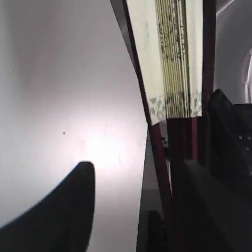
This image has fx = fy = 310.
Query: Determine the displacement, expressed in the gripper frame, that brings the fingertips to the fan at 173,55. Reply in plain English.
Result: The fingertips need to go 2.7 centimeters to the right, 2.7 centimeters up and 12.3 centimeters forward.
